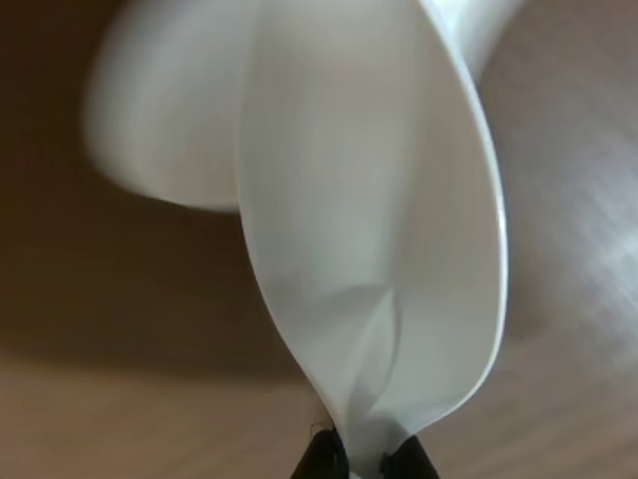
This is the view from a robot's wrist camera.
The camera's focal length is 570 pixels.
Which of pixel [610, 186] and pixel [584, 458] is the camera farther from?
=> pixel [584, 458]
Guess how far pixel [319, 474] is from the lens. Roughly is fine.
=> 74 millimetres
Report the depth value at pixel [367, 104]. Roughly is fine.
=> 87 millimetres
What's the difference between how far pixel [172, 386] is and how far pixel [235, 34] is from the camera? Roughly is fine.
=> 27 millimetres
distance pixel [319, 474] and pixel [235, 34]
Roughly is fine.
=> 65 millimetres
